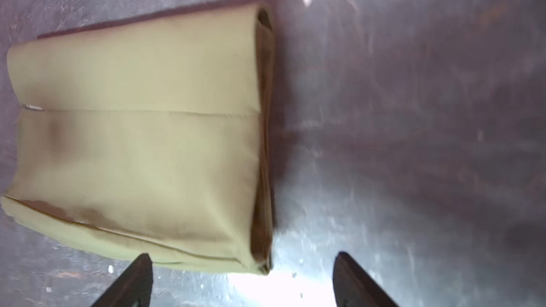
[request] How far is the folded-over roll from my fingertips? Tell me briefly.
[reply] Looks like 0.123 m.
